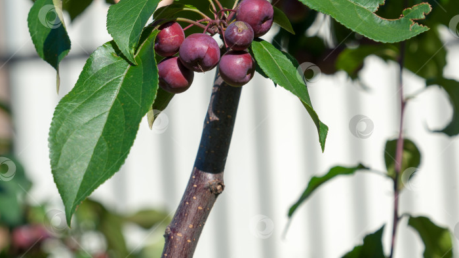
Query: Give me the range from the camera to the round red fruit at <199, 52>. Measure in mm.
Result: 365
Query: Can you tell if the cluster of small red apple at <210, 48> is more than 200mm away from the camera?
Result: Yes
Query: Using depth, how far is the round red fruit at <199, 52> from the cluster of small red apple at <210, 48>? Measure in mm.
Result: 6
Query: Is the spot at pixel <209, 144> out past 200mm from the camera?
Result: Yes
Query: does the camera sit more than 210mm from the spot at pixel <117, 60>
Result: Yes
Query: I'd like the distance from the camera to the green leaf at <99, 120>. Measure in mm.
Result: 350
